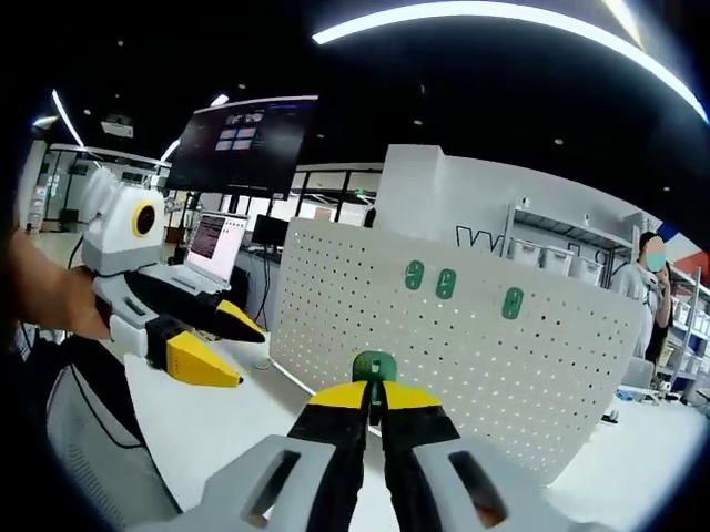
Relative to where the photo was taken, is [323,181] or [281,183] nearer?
[281,183]

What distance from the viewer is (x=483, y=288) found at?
303 mm

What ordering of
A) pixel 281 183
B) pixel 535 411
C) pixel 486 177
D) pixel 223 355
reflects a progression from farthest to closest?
pixel 486 177 → pixel 281 183 → pixel 223 355 → pixel 535 411

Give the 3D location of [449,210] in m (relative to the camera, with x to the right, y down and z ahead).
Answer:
(1.005, -0.770, 2.736)

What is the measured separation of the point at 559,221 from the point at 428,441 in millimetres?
2480

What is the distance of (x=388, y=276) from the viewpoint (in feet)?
1.246

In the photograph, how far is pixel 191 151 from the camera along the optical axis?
1.966ft

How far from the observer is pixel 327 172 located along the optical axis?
4.313m

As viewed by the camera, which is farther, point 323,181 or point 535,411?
point 323,181

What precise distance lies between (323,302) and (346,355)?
4.43 inches

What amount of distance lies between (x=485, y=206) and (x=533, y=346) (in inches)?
105.98

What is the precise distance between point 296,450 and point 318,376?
1.469 feet

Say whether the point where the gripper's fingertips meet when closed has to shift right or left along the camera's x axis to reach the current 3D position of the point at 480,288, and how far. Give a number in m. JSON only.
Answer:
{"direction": "right", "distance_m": 0.146}

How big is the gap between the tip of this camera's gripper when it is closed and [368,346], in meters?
0.278

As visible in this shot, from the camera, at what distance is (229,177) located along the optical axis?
59.8 cm

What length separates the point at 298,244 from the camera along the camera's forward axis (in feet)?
1.611

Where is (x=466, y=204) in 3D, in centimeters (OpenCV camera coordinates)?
(119.8, -82.9, 263.4)

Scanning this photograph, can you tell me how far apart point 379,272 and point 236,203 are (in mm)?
688

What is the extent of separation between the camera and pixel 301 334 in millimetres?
481

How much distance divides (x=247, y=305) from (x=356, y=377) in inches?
108.97

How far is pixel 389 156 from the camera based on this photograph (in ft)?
9.689

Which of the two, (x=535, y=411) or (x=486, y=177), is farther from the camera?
(x=486, y=177)

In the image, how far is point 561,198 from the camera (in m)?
1.988

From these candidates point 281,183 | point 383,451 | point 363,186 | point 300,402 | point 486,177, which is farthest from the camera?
point 363,186

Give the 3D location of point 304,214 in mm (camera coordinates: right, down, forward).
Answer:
(-1321, -1172, 4571)

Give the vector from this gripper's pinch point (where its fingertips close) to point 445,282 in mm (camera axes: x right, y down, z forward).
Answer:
(100, -40, 204)

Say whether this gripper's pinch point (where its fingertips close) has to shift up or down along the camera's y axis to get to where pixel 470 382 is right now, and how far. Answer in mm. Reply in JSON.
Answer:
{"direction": "down", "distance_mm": 113}
